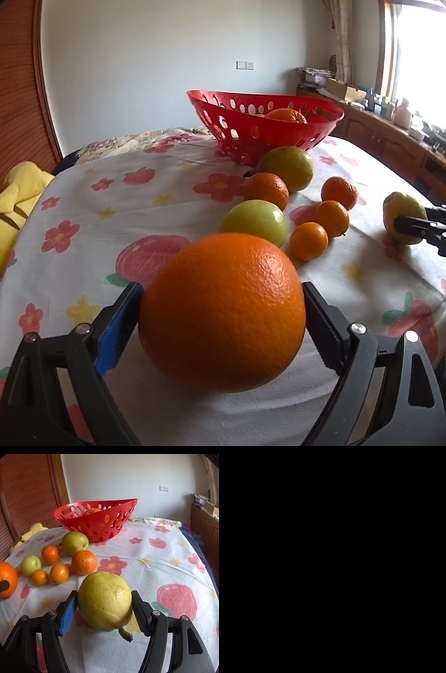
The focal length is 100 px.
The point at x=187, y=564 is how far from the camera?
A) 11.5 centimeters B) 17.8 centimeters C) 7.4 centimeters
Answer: B
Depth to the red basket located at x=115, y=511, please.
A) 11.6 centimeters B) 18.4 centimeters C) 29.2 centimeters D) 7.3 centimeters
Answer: B
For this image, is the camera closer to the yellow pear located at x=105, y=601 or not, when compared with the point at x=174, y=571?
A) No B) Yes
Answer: B
